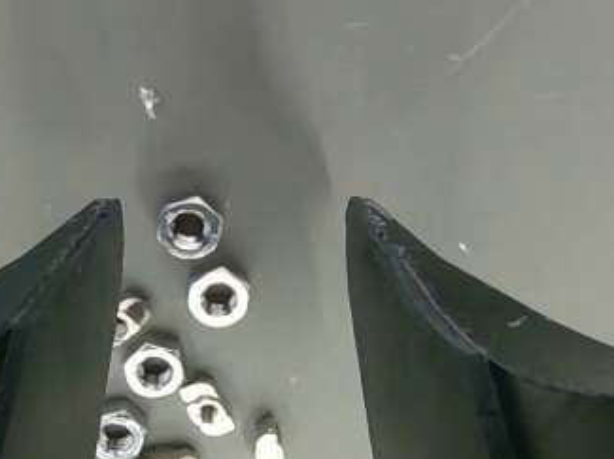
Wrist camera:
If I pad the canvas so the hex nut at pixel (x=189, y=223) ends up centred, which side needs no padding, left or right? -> right
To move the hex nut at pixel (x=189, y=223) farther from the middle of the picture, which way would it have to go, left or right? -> left
